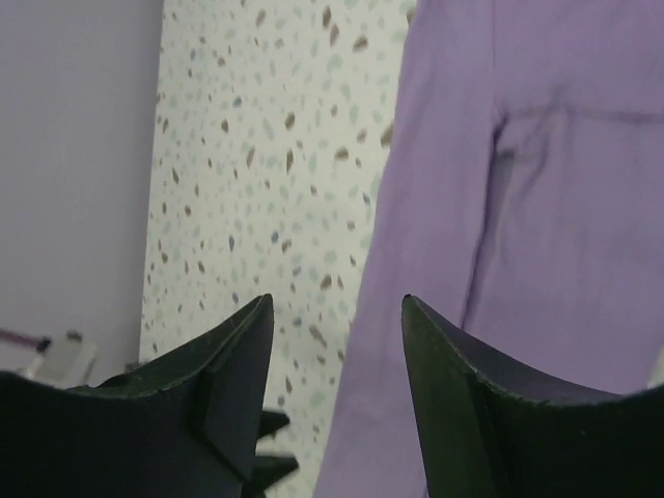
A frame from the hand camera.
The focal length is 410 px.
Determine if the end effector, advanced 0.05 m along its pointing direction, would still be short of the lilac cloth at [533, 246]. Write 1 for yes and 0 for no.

1

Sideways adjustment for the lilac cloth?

Maybe 0.143 m to the right.

